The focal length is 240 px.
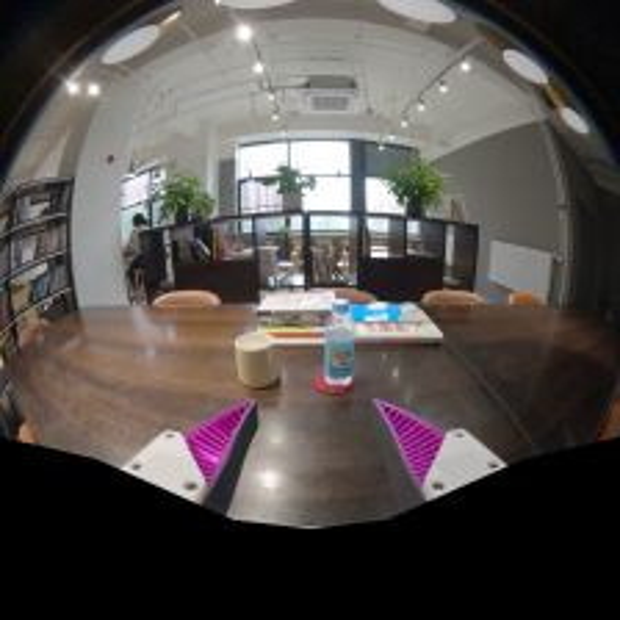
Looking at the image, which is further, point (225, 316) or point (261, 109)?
point (261, 109)

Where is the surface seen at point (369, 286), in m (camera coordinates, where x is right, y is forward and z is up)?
(0.442, 1.788, 0.173)

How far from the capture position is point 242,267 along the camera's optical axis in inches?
69.19

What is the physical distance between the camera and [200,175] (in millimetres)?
4984

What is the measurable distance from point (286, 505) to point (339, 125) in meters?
6.69

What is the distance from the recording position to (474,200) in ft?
11.75

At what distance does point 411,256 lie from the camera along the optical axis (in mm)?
1742

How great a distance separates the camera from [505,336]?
2.053 ft

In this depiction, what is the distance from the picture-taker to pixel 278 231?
5.91 meters

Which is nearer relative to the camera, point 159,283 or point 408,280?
point 408,280

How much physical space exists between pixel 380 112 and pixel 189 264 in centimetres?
570.9

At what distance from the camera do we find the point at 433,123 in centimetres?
402.6

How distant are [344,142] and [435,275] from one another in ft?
18.00

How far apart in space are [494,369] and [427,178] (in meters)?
1.76

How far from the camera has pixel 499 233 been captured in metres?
2.99

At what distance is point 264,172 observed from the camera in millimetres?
5752

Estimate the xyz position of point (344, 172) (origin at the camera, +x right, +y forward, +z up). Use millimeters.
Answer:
(887, 5611, 3585)

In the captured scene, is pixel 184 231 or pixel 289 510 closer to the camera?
pixel 289 510

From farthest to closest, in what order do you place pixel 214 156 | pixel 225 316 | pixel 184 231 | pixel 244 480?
1. pixel 214 156
2. pixel 184 231
3. pixel 225 316
4. pixel 244 480

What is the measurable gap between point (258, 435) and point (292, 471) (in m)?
0.09

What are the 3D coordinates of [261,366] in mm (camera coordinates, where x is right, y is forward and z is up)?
(-97, 462, -113)

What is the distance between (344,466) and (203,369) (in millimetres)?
400

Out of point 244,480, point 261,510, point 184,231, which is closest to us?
point 261,510
